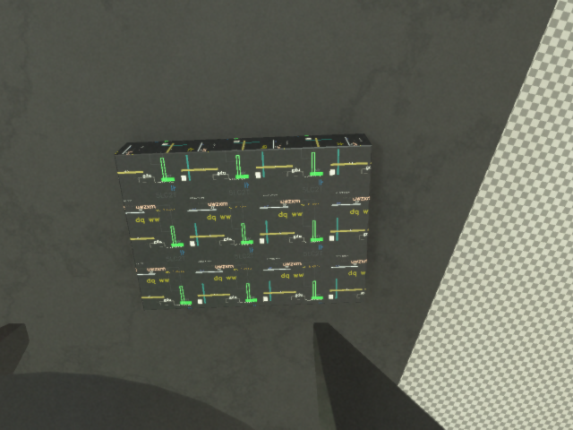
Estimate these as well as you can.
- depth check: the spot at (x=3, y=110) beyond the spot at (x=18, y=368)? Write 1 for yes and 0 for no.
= 0
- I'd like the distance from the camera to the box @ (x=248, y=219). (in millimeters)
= 390
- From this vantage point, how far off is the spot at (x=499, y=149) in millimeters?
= 1265
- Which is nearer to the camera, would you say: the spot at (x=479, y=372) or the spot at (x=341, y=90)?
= spot at (x=341, y=90)
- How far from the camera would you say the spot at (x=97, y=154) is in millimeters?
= 401
